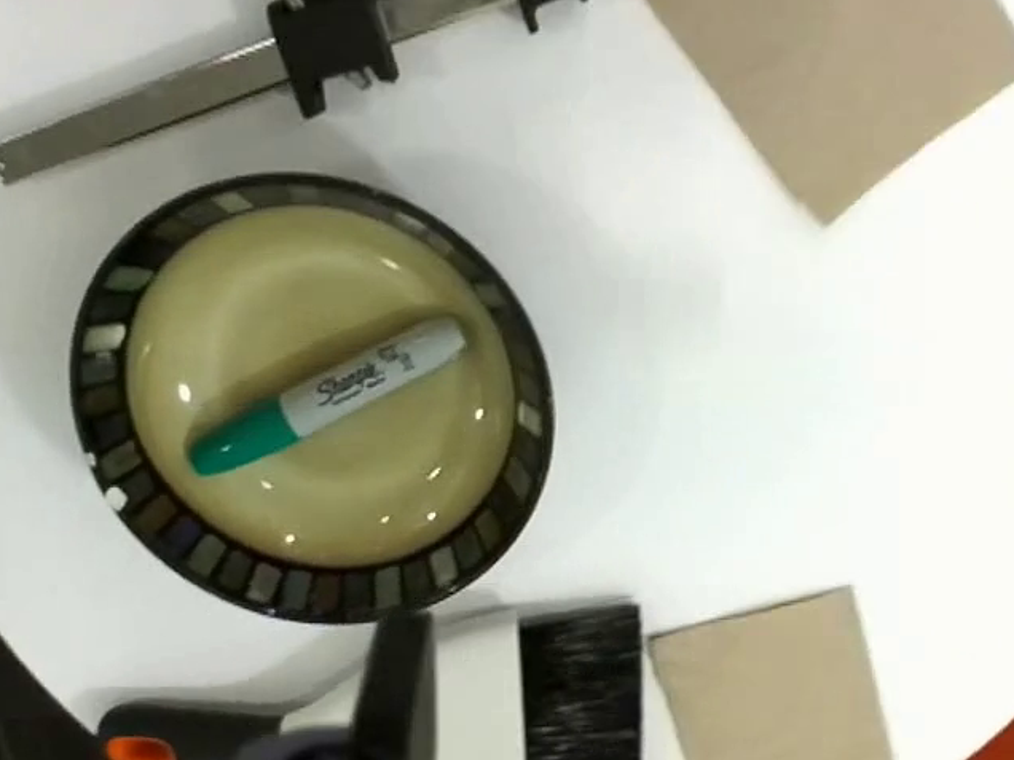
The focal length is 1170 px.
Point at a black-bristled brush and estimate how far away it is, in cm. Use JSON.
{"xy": [584, 646], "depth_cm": 60.3}
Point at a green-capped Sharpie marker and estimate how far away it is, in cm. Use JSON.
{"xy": [378, 372], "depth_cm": 50.9}
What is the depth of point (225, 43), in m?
0.470
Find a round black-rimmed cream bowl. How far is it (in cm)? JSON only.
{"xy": [286, 268], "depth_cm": 49.9}
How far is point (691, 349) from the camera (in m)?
0.537
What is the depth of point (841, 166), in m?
0.499
